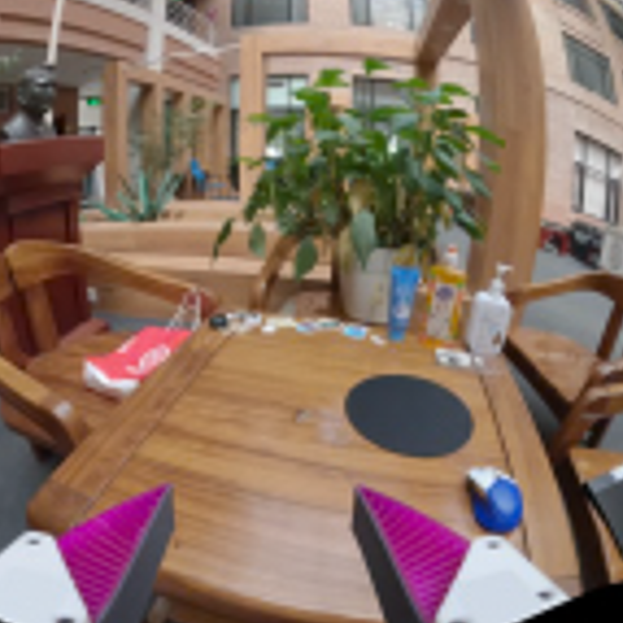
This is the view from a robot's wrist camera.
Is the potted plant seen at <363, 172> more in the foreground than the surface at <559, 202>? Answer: Yes
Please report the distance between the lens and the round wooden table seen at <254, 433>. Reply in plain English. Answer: The round wooden table seen at <254, 433> appears at a camera distance of 0.51 m.
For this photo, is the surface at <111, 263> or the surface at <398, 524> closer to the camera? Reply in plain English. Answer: Of the two, the surface at <111, 263> and the surface at <398, 524>, the one nearest the camera is the surface at <398, 524>.
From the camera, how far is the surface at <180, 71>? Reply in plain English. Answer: From the lens, the surface at <180, 71> is about 5.66 m away.
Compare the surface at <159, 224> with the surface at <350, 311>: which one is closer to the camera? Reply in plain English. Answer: Between the surface at <159, 224> and the surface at <350, 311>, the one more in the foreground is the surface at <350, 311>.
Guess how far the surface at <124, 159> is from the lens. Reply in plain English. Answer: The surface at <124, 159> is at a depth of 4.84 m.
